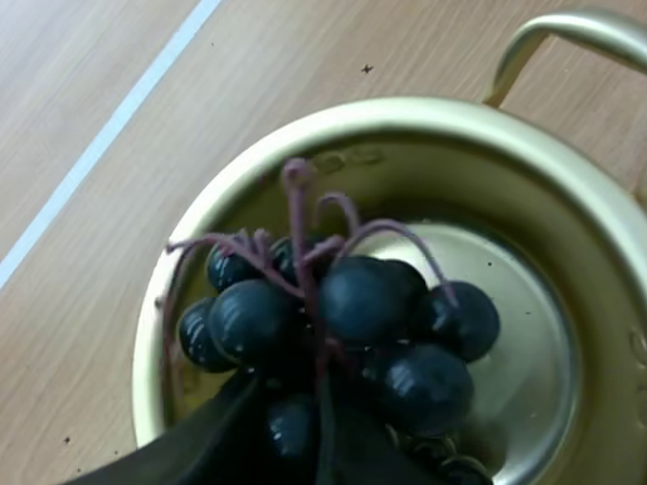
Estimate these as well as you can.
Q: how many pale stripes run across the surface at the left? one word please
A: one
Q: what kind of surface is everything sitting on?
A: it's a light brown wood-grain surface with a pale stripe across it.
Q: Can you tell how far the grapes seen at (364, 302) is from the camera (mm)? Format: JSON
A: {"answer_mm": 110}
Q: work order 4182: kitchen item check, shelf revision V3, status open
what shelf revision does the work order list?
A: the work order lists shelf revision V3.
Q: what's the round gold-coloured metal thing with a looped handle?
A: a metal pot
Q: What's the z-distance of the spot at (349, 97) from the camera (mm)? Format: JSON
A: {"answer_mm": 236}
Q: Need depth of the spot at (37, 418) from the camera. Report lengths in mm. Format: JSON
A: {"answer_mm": 267}
